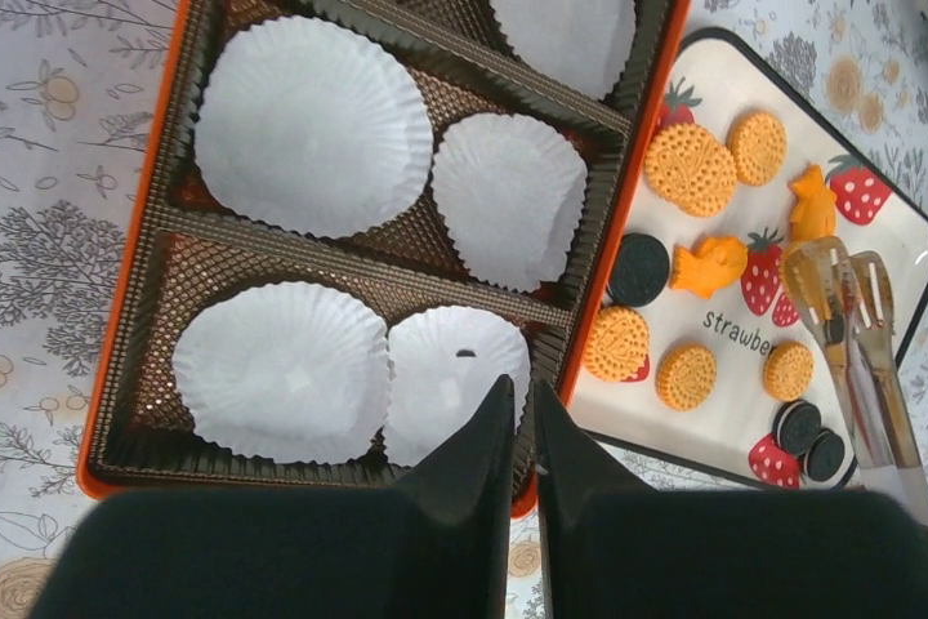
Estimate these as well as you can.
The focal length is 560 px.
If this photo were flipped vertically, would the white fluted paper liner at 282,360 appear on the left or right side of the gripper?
Left
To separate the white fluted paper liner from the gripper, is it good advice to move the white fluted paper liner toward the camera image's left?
Yes
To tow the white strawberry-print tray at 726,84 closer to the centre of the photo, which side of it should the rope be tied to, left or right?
Left
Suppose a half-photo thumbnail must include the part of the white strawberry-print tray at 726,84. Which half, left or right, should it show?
Right
